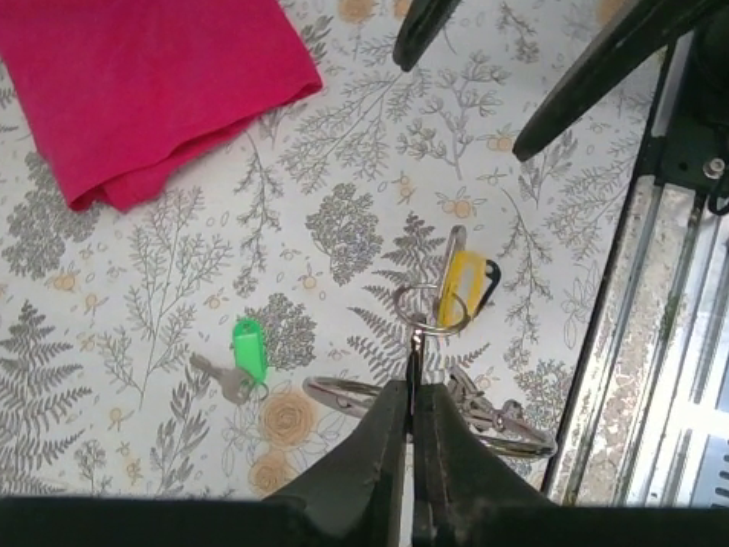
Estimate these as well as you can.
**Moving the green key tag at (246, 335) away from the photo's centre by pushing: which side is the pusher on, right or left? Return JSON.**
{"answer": "right"}

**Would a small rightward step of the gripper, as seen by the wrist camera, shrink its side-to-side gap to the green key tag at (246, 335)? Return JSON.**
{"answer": "no"}

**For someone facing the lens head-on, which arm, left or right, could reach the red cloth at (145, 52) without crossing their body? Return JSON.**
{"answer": "right"}

